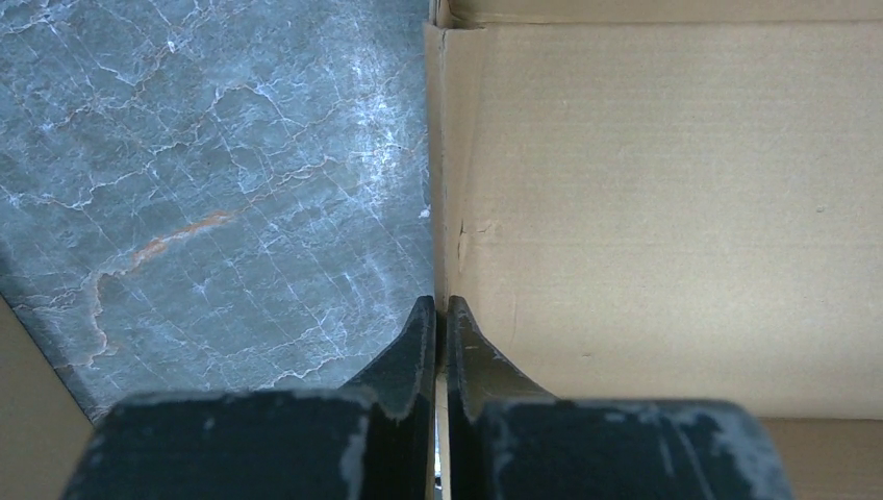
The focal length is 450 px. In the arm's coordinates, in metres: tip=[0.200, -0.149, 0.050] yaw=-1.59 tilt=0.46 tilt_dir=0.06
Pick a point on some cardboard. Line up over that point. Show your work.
Cardboard: at (44, 422)
Spot straight below the gripper: (446, 262)
Gap right in the image: about -0.196 m
Gap up in the image: about -0.086 m
Image right, in the arm's axes = (cos(yaw), sin(yaw)) = (cos(-1.59), sin(-1.59)) = (-0.019, -1.000)
Image up, in the arm's axes = (-sin(yaw), cos(yaw)) = (1.000, -0.019)
Move = gap right * image right + gap up * image up = -0.196 * (-0.019, -1.000) + (-0.086) * (1.000, -0.019) = (-0.082, 0.198) m
New position = tip + move = (0.200, -0.149) + (-0.082, 0.198) = (0.118, 0.049) m
Length of the move = sqrt((-0.082)^2 + 0.198^2) = 0.214 m
Lined up before the move (within 0.02 m)? 0.214 >= 0.02, so no
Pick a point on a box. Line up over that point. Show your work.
Box: at (657, 129)
Spot straight below the gripper: (446, 262)
Gap right in the image: about 0.076 m
Gap up in the image: about 0.051 m
Image right, in the arm's axes = (cos(yaw), sin(yaw)) = (cos(-1.59), sin(-1.59)) = (-0.019, -1.000)
Image up, in the arm's axes = (-sin(yaw), cos(yaw)) = (1.000, -0.019)
Move = gap right * image right + gap up * image up = 0.076 * (-0.019, -1.000) + 0.051 * (1.000, -0.019) = (0.050, -0.077) m
New position = tip + move = (0.200, -0.149) + (0.050, -0.077) = (0.250, -0.226) m
Length of the move = sqrt(0.050^2 + (-0.077)^2) = 0.092 m
Lined up before the move (within 0.02 m)? 0.092 >= 0.02, so no
